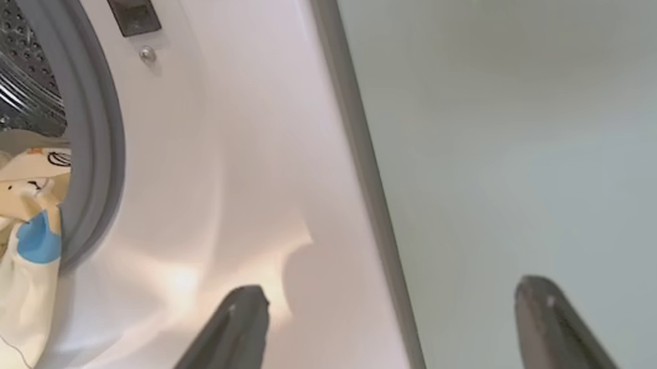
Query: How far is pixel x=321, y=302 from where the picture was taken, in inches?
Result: approximately 15.8 in
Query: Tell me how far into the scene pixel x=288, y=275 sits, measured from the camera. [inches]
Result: approximately 15.4 in
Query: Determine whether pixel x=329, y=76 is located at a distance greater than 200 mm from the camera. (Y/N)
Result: Y
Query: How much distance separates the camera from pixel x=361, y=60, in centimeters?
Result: approximately 30.3 cm
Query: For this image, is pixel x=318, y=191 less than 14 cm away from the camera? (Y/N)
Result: N
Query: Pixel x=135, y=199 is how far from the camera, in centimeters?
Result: approximately 40.4 cm
